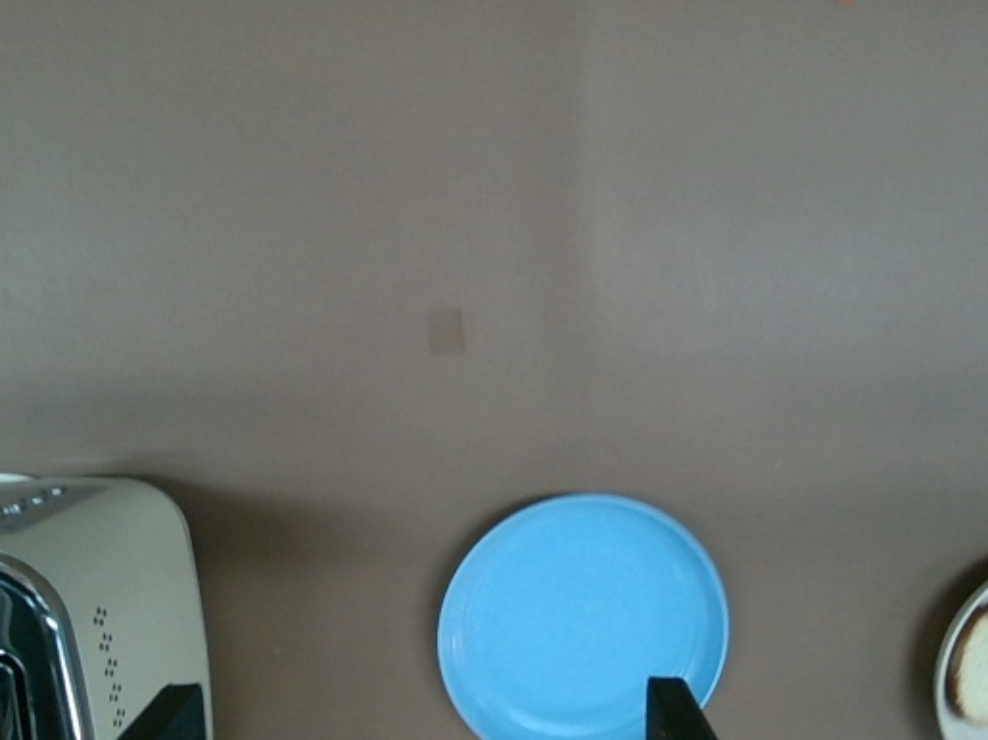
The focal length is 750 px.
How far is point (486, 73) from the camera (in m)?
0.478
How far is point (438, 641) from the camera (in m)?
0.523
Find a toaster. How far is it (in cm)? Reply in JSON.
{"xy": [31, 610], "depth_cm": 32.4}
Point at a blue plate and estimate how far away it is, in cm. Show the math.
Location: (589, 595)
Edges: (471, 725), (692, 535)
Size in pixels = sqrt((692 - 471)^2 + (725 - 535)^2) = 291 px
True size: about 20.1 cm
Depth = focal length * true size / size in pixels = 750 * 20.1 / 291 = 51.8 cm
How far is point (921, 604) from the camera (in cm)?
53.9
